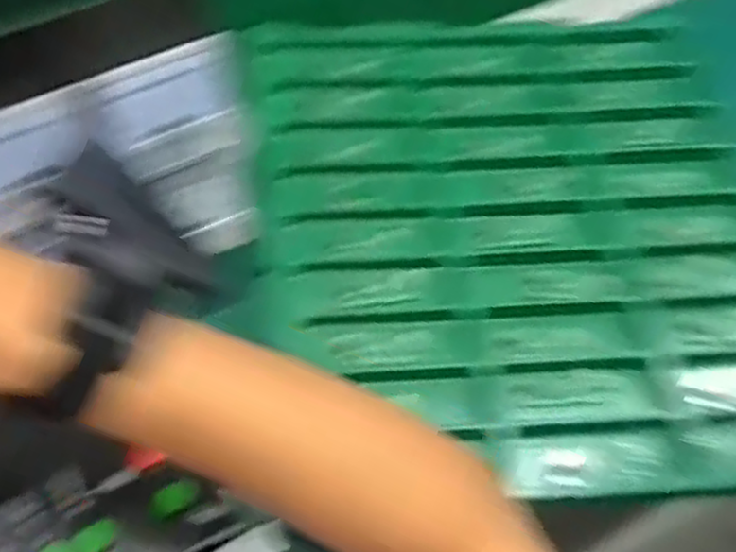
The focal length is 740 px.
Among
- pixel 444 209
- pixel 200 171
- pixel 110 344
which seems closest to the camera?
pixel 110 344

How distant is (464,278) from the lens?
0.531m

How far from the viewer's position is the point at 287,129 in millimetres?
565

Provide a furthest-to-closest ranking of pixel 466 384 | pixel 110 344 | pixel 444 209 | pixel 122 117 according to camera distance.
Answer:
pixel 444 209, pixel 466 384, pixel 122 117, pixel 110 344

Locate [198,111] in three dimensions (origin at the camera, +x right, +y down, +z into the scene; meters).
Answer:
(-0.086, -0.082, 0.366)

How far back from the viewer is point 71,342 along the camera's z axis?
21.4 cm

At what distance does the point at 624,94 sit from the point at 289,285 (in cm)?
32.8

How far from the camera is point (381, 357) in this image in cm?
49.2

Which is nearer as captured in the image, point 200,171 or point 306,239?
point 200,171

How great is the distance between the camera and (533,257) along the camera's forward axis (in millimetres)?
546

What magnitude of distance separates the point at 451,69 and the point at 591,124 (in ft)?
0.388

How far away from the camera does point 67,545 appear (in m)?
0.349

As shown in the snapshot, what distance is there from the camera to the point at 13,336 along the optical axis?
205mm

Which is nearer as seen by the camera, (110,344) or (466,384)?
(110,344)

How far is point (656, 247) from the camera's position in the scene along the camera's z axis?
0.558 m

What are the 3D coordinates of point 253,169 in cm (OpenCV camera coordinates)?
(-8.5, -7.6, 53.1)

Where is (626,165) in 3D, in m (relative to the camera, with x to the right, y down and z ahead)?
(0.191, -0.083, 0.616)

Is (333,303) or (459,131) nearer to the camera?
(333,303)

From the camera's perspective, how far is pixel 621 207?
1.896 feet

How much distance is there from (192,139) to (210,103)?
2.0 cm

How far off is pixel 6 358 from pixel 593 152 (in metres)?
0.510

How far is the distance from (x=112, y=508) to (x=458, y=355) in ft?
0.800

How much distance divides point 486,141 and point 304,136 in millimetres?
143
